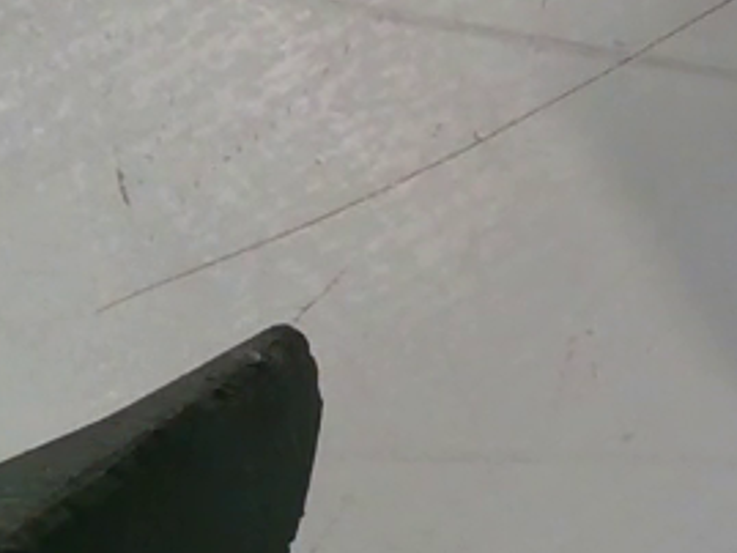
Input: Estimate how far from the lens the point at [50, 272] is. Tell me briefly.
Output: Around 9.4 inches.
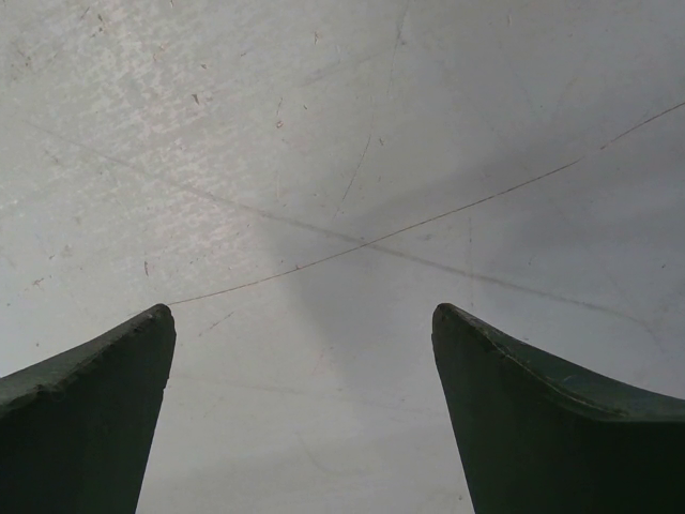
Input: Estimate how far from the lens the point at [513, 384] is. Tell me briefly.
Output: Around 3.7 inches.
